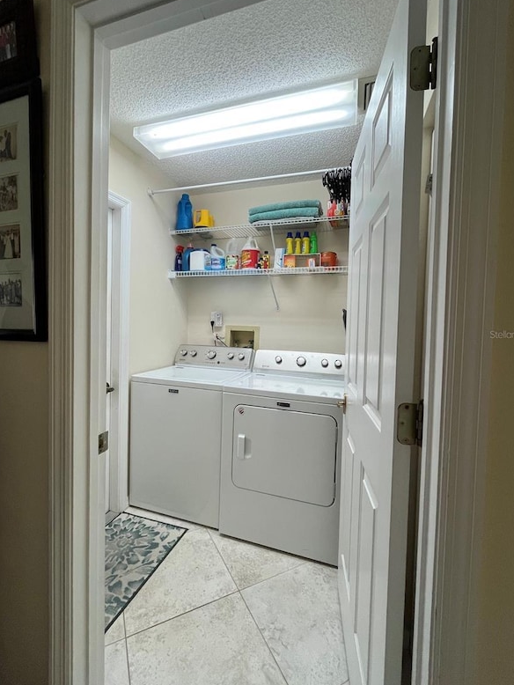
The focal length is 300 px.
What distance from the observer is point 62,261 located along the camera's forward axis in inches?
30.4

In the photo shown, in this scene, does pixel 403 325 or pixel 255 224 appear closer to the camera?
pixel 403 325

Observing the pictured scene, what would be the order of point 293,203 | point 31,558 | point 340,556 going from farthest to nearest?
point 293,203 → point 340,556 → point 31,558

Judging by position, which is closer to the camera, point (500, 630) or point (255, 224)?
point (500, 630)

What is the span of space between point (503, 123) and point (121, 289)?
2.09m

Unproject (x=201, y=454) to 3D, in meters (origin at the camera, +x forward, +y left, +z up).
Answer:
(1.97, 0.36, -0.73)

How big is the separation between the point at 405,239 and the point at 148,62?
5.09ft

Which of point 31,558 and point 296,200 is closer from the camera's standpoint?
point 31,558

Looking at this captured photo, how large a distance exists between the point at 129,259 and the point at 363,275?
1.65 m

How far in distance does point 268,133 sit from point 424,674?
2202 millimetres

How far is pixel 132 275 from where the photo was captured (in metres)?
2.13

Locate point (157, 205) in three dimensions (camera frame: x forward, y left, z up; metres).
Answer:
(2.36, 0.80, 1.10)

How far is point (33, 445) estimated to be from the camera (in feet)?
2.80

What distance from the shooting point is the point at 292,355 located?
7.51 feet

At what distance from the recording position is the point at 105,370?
0.90 meters

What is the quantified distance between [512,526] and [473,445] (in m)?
0.16

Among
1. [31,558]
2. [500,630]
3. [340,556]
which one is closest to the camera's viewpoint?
[500,630]

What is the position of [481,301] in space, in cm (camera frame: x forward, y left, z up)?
(51, -38, 7)

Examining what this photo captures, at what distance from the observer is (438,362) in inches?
22.0

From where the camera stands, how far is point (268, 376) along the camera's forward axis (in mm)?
2285

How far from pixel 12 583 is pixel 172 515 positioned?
51.0 inches

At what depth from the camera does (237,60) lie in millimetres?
1354

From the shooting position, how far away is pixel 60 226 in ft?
2.51
